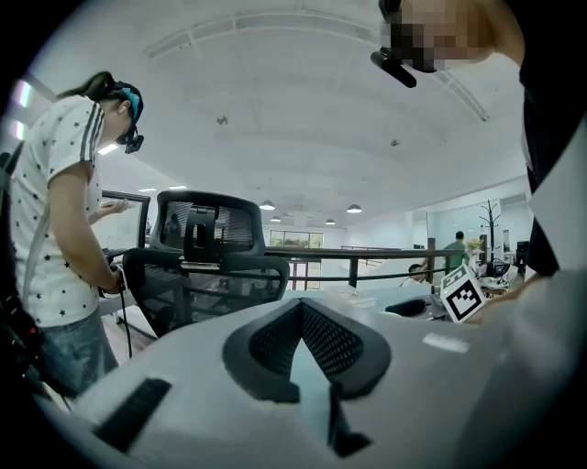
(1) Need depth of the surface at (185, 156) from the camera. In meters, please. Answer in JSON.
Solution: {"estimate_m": 2.43}
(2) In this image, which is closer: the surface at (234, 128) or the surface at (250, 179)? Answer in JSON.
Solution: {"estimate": "surface at (234, 128)"}
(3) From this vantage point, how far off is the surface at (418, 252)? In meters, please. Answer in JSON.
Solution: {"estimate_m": 1.14}
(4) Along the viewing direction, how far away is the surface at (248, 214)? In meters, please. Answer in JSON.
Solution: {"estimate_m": 0.37}
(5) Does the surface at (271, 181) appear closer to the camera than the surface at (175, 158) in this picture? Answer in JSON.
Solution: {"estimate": false}
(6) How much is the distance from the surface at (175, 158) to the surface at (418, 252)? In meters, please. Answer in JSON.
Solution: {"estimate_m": 4.41}
